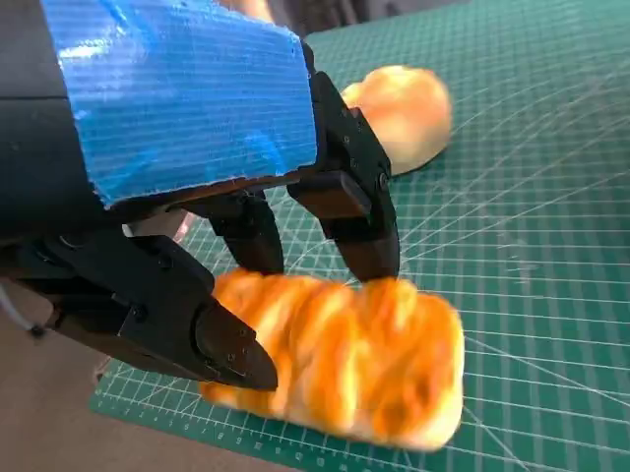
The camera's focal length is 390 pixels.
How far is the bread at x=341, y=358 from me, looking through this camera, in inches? 5 in
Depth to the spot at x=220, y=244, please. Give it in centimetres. 25 cm
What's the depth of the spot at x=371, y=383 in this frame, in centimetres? 13 cm
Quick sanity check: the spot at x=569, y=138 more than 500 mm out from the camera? no
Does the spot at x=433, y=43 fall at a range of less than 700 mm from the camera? yes
